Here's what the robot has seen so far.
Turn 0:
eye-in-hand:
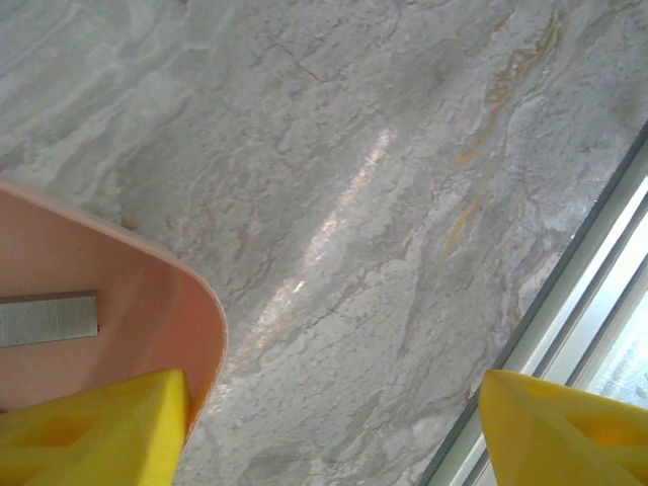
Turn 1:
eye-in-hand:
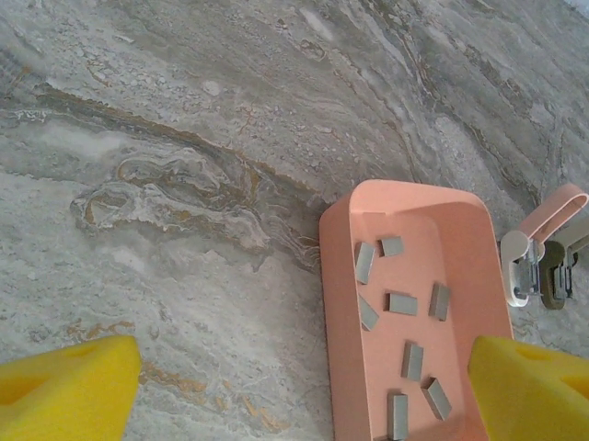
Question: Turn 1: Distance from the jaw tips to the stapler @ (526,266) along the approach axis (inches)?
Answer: about 8.0 inches

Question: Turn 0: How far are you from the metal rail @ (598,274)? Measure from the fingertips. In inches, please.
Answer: about 7.4 inches

